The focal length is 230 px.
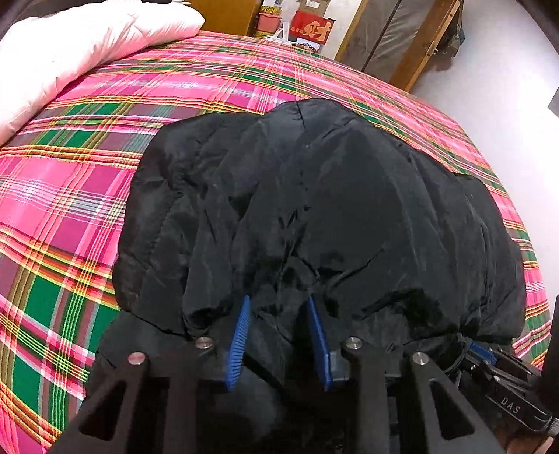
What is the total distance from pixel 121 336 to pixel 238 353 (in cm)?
6.8

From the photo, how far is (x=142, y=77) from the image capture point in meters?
0.304

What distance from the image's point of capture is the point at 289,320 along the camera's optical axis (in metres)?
0.106

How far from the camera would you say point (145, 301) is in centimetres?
9.2

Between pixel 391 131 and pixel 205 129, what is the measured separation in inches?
17.51

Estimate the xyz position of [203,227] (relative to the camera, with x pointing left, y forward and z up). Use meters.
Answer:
(0.037, 0.107, 0.000)

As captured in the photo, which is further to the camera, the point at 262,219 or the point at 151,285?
the point at 262,219

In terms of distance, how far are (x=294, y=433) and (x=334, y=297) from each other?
7.5 centimetres

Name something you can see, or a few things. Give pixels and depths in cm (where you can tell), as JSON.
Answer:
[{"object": "large black puffy jacket", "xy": [315, 208], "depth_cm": 12.8}, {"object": "white wall", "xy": [517, 116]}, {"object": "wooden cabinet", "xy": [223, 2]}, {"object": "white pillow", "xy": [76, 50]}, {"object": "pink plaid bed", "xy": [76, 193]}]

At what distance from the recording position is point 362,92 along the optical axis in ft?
1.882

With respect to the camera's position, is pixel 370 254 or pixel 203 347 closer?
pixel 203 347

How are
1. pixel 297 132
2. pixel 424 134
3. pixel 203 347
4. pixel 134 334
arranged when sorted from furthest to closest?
pixel 424 134 → pixel 297 132 → pixel 134 334 → pixel 203 347

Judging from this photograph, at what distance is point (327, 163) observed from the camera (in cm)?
13.5

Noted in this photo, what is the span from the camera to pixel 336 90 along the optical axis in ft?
1.631

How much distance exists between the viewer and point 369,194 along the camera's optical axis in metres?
0.124

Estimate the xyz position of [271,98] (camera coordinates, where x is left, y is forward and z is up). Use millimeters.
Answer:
(13, 339, 217)

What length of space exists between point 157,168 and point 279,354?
13.0 cm

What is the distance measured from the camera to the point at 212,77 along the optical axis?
1.136ft
